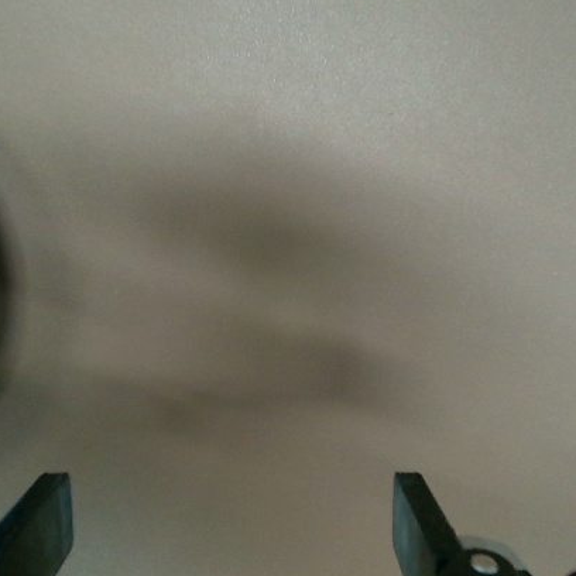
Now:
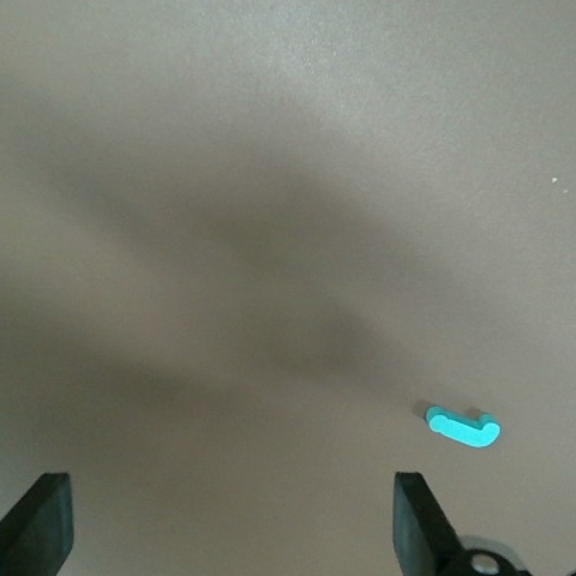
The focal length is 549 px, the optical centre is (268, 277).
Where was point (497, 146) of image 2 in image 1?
out of view
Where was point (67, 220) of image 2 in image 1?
[263, 316]
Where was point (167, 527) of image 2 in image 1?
hidden
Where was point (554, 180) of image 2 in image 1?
out of view
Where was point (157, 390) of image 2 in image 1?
[395, 442]
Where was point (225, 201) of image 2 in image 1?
[407, 241]
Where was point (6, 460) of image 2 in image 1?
[270, 559]
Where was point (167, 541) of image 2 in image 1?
out of view
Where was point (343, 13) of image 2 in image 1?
[467, 22]
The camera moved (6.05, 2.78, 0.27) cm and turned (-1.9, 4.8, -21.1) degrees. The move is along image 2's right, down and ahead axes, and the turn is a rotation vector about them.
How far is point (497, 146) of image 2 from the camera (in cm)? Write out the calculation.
In image 1: out of view, so can't triangulate
Depth ≈ 22.2 cm
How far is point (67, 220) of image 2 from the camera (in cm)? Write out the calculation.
In image 1: (263, 316)
Lens distortion: small
With the camera's turn undone = (263, 316) rotated by (1.9, -4.8, 21.1) degrees = (207, 285)
Disparity in x = 207 - 67 = 140 px
Pixels from centre = 207 - 268 = -61 px
Depth = (focal length × move right - pixels from centre × move ahead) / disparity = (549 × 6.05 - (-61) × 0.27) / 140 = (3321.45 - (-16.47)) / 140 = 3337.92 / 140 = 23.8 cm
